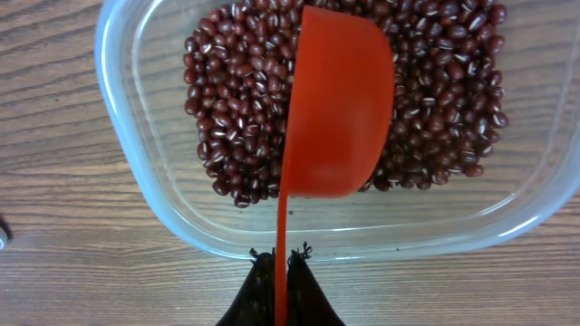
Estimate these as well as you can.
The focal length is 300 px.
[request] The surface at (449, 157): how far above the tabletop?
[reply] Its height is 4.3 cm.
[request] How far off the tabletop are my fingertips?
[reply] I'd estimate 9.6 cm.
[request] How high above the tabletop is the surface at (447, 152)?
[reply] Its height is 4.2 cm.
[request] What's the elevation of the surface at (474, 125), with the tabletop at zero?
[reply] Its height is 4.1 cm.
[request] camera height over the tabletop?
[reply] The camera is at 16.6 cm.
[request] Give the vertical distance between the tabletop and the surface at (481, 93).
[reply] Its height is 3.8 cm.
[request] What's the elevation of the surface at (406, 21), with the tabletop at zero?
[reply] It's 2.5 cm up.
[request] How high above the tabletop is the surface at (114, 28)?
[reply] Its height is 7.5 cm.
